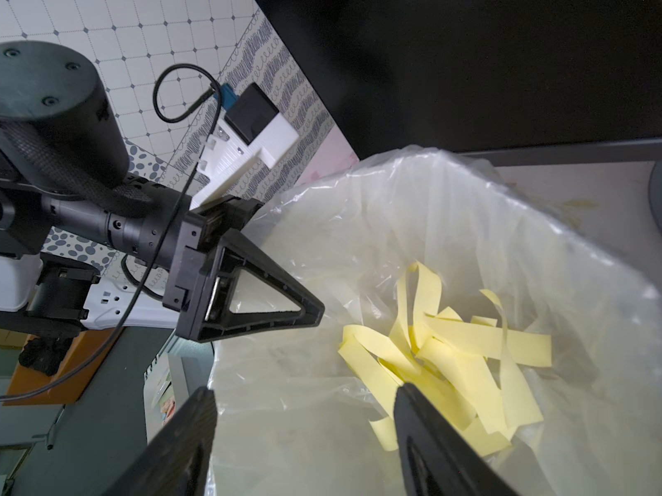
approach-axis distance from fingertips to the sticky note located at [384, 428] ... 6.4 cm
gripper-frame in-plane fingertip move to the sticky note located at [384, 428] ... right: 5.9 cm / down: 11.5 cm
